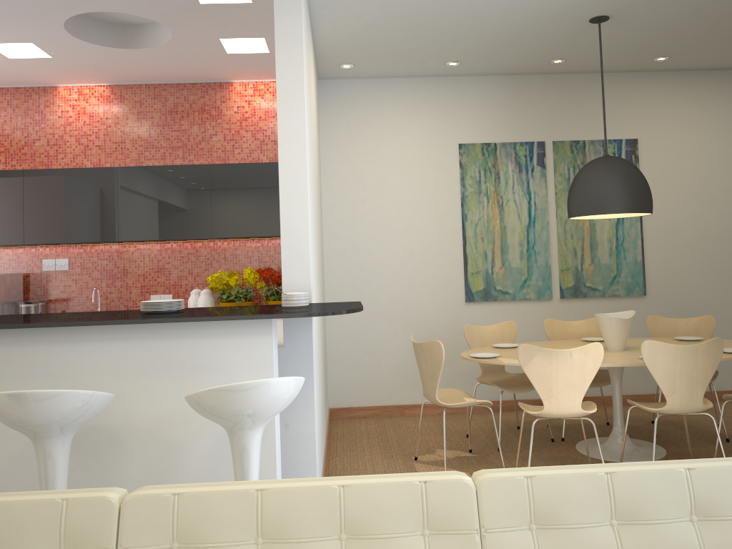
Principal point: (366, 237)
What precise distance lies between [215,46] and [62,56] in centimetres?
127

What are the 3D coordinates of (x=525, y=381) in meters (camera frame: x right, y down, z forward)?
(1.26, 1.14, 5.01)

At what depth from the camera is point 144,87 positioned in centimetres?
595

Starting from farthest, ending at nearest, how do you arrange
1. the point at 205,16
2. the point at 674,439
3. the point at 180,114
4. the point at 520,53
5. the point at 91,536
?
the point at 180,114
the point at 520,53
the point at 674,439
the point at 205,16
the point at 91,536

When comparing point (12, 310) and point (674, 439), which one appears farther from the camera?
point (12, 310)

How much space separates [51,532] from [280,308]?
1.76m

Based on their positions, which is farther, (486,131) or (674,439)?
(486,131)

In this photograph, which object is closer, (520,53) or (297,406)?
(297,406)

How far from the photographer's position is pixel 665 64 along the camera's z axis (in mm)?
5967

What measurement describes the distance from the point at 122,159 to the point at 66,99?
0.77m

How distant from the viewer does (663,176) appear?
609 centimetres

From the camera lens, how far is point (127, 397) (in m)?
2.77

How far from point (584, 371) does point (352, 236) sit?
8.90ft

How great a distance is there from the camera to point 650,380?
5996 millimetres

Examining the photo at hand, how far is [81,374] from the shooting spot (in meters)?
2.77

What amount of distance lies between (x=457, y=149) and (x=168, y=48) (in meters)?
2.72

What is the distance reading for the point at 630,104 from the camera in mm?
6114

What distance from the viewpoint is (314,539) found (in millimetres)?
1369

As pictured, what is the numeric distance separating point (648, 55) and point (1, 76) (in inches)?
227

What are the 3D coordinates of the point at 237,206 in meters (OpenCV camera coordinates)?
(-1.13, -0.27, 5.58)

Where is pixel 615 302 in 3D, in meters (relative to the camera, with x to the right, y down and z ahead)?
(2.37, 0.62, 6.02)

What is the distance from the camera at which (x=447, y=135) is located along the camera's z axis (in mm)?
6033

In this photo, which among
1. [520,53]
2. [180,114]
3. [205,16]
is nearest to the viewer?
[205,16]
